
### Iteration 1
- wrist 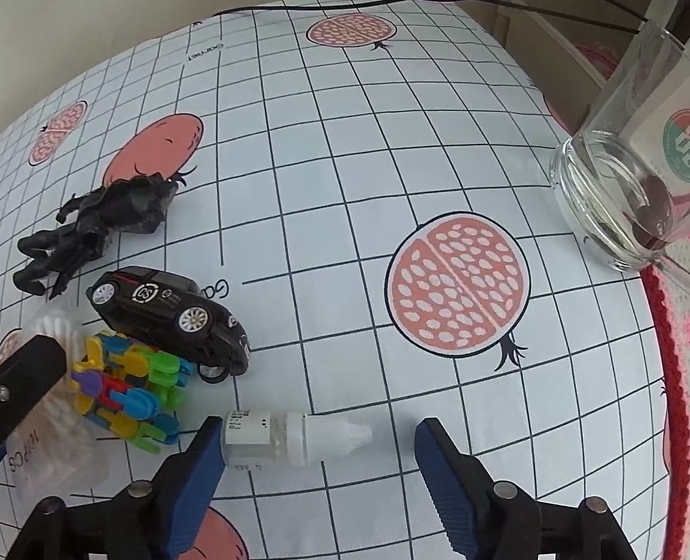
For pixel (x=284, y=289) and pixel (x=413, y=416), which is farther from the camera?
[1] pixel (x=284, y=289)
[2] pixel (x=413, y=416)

[1] pixel (x=284, y=289)


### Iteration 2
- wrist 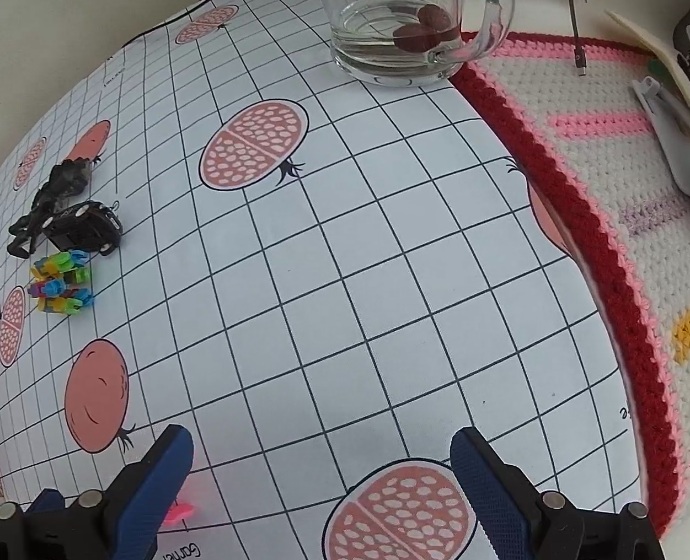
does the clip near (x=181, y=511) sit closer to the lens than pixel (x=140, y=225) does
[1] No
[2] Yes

[2] Yes

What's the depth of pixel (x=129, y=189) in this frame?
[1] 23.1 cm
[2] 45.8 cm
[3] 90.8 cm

[1] 23.1 cm

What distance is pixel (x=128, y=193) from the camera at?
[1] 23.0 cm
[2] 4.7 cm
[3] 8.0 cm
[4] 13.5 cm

[1] 23.0 cm


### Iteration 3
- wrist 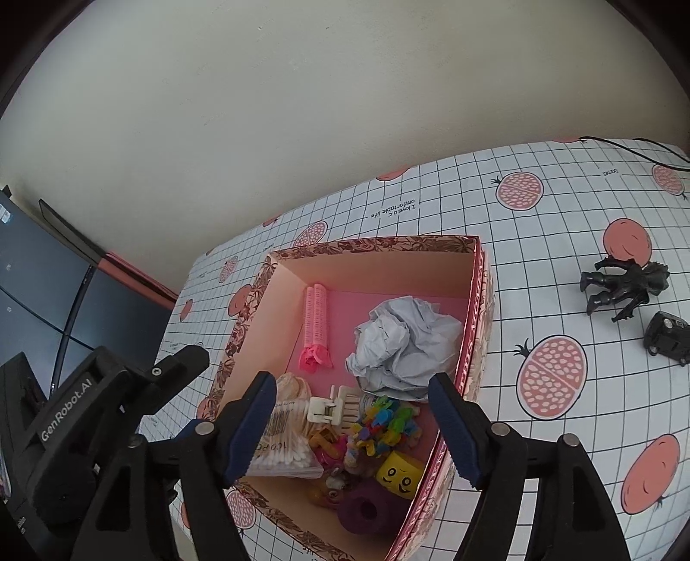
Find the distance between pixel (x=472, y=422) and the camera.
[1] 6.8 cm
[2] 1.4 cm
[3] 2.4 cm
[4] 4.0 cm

[1] 6.8 cm

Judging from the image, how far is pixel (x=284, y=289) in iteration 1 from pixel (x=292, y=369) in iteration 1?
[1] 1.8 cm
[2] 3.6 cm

[2] 3.6 cm

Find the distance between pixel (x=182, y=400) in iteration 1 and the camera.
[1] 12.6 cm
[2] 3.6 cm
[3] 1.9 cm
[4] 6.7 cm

[1] 12.6 cm

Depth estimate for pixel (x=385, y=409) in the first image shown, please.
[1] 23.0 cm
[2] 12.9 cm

[2] 12.9 cm

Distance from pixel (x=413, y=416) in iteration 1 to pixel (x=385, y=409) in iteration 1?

1.2 cm

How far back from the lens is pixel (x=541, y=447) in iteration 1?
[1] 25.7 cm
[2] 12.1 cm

[2] 12.1 cm

